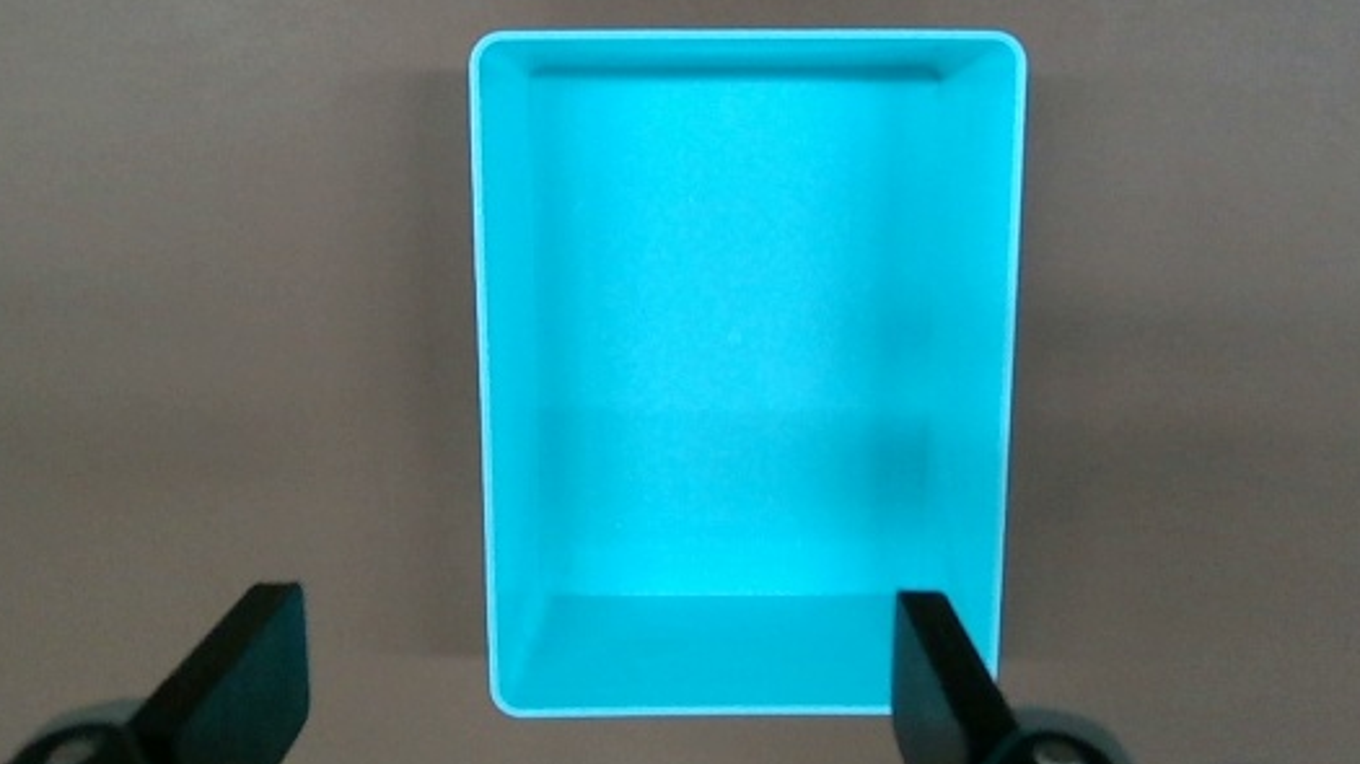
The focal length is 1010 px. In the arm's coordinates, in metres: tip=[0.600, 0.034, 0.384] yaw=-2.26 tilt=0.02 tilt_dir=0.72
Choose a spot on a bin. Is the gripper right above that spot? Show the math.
Bin: pixel (490, 402)
Spot straight below the gripper: (659, 280)
Gap right in the picture ≈ -0.076 m
Gap up in the picture ≈ -0.045 m
Picture right, in the arm's axes = (cos(yaw), sin(yaw)) = (cos(-2.26), sin(-2.26)) = (-0.636, -0.772)
Picture up, in the arm's axes = (-sin(yaw), cos(yaw)) = (0.772, -0.636)
Move = gap right × picture right + gap up × picture up = -0.076 × (-0.636, -0.772) + (-0.045) × (0.772, -0.636) = (0.014, 0.087) m
Target = tip + move = (0.600, 0.034) + (0.014, 0.087) = (0.614, 0.121) m
Distance to move = √(0.014² + 0.087²) = 0.088 m
Lined up (within 0.02 m)? 0.088 ≥ 0.02, so no
